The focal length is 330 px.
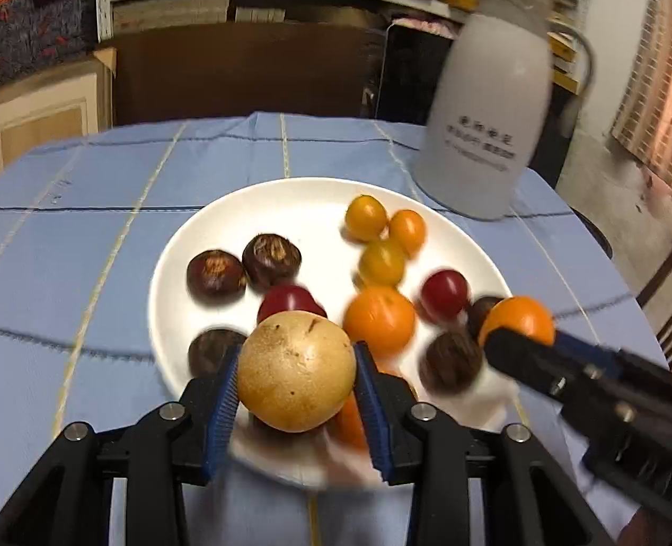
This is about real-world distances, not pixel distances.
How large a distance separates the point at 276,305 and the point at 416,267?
146 millimetres

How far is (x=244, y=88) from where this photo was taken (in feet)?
2.929

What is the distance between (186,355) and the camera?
0.540 ft

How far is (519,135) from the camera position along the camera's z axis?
0.296 meters

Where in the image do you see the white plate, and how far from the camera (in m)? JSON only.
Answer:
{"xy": [216, 217], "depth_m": 0.243}

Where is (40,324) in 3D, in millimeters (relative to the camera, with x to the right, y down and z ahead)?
(-224, 41, 170)

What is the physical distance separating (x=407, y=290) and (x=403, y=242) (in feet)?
0.132

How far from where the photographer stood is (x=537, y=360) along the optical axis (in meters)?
0.099

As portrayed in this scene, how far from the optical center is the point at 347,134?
18.61 inches

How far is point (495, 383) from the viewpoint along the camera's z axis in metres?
0.185

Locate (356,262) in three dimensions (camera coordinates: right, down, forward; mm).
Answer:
(17, -9, 270)

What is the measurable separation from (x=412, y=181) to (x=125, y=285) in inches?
13.87

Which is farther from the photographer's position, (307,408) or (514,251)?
(514,251)

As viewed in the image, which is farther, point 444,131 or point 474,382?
point 444,131

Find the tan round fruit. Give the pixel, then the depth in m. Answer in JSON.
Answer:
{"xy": [295, 372], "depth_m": 0.093}

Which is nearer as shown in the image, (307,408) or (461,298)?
(307,408)

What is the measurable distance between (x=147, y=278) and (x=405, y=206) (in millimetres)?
236

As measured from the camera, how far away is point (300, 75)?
91.3 cm

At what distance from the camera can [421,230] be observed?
0.878 feet
